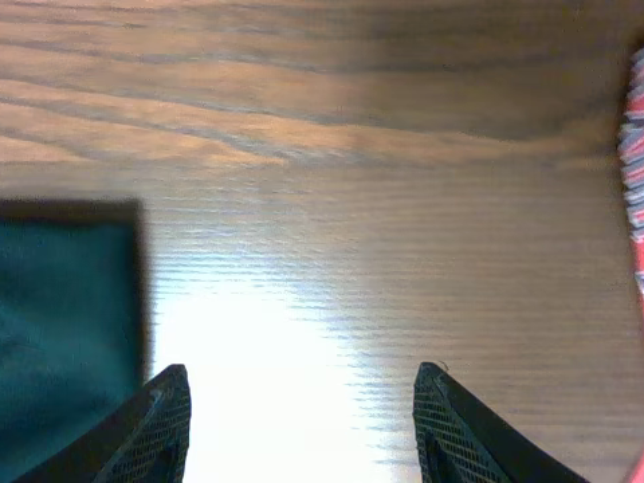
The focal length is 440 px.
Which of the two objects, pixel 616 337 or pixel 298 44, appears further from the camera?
pixel 616 337

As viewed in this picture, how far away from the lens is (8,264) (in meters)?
0.222

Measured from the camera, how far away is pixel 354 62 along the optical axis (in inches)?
8.76

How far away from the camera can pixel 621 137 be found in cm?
22.7

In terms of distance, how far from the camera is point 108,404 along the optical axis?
22.9cm

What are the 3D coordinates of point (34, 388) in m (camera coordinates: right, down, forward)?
(-0.157, 0.080, 0.228)

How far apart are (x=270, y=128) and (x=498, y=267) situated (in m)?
0.142

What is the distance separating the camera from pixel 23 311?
0.727 ft

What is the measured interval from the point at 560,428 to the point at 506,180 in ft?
0.467

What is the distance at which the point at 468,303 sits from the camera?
0.784 feet

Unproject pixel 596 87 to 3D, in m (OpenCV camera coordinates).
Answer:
(0.139, -0.078, 0.227)

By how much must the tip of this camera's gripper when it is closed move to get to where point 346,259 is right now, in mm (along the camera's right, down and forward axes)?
(18, -25, 140)

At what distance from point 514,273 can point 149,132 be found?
0.208 m

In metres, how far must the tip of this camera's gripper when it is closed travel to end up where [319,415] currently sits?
0.163

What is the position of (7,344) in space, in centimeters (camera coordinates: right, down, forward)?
(-17.0, 5.6, 22.6)

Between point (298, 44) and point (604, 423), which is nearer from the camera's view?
point (298, 44)

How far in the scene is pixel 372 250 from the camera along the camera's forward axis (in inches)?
9.22

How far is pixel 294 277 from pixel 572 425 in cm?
17.6

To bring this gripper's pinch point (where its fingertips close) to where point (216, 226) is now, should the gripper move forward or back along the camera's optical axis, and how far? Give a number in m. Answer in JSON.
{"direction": "forward", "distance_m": 0.136}

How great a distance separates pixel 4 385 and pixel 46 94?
0.159m

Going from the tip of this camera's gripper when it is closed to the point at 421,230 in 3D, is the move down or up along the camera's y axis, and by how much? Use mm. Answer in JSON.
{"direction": "up", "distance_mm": 40}

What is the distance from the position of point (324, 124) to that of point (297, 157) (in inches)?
0.87

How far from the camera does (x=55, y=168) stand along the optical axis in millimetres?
225

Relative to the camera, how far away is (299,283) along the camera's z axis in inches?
9.27
